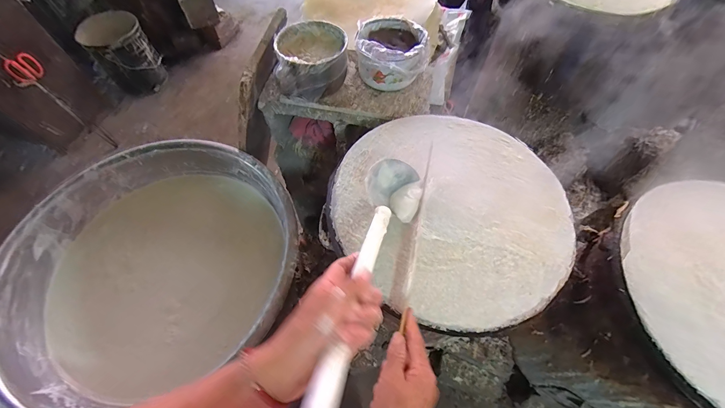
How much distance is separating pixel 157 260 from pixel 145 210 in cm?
14.6

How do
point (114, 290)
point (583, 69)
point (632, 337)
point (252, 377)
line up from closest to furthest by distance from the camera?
point (252, 377) → point (632, 337) → point (114, 290) → point (583, 69)

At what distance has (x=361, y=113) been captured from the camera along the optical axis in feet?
2.225

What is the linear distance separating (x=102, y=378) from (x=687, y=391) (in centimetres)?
92.6

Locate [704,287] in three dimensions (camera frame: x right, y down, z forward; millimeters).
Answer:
(482, 118, 443)

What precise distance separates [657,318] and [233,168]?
0.837 m

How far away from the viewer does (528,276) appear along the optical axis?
0.449m

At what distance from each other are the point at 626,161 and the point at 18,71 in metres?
2.430

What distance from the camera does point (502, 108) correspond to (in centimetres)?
104.6

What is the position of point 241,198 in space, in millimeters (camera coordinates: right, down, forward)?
(-303, -13, 787)

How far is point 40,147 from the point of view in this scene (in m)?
1.490

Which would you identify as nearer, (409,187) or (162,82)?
(409,187)

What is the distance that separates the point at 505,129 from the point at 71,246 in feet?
4.106

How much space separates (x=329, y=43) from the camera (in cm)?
67.2

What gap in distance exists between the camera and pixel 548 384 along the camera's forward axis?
2.365 feet

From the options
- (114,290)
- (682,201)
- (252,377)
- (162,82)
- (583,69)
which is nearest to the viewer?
(252,377)

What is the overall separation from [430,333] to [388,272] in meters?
0.206

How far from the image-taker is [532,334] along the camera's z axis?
2.363ft

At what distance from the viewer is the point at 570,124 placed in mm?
984

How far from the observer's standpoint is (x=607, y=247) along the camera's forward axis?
501mm

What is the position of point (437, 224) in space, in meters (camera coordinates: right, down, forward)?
(0.114, 0.030, 0.475)

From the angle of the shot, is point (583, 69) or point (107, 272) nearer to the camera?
point (107, 272)

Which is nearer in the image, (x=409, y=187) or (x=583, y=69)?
(x=409, y=187)
